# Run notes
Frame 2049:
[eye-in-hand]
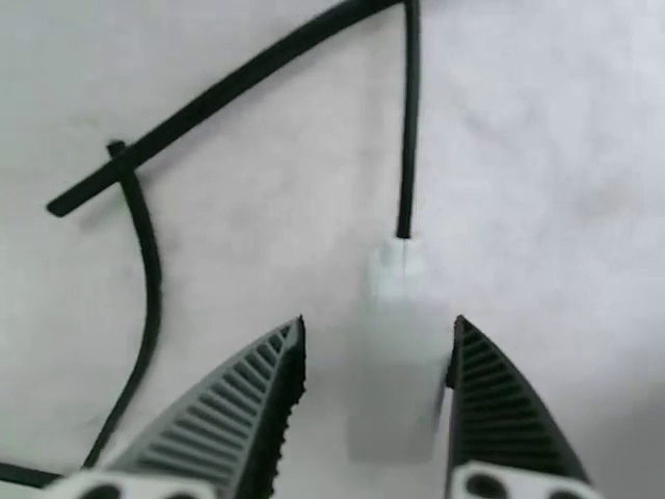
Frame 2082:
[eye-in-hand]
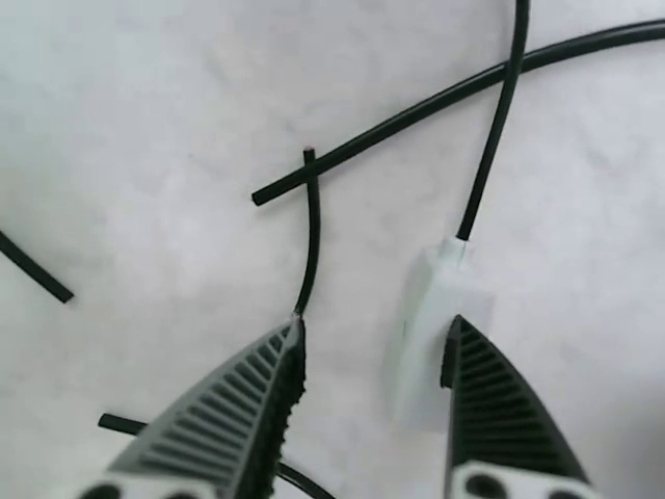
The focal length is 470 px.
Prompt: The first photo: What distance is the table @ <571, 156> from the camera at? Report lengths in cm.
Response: 11.5 cm.

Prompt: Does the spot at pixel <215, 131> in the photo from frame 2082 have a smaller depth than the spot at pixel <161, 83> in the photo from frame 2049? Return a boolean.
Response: False

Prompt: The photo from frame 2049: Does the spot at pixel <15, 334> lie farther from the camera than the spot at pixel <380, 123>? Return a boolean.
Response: True

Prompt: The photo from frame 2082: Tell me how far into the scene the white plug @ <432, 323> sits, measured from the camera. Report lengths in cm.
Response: 15.1 cm.

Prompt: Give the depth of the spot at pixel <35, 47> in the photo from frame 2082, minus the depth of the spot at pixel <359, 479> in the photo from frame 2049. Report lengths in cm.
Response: -2.1 cm.

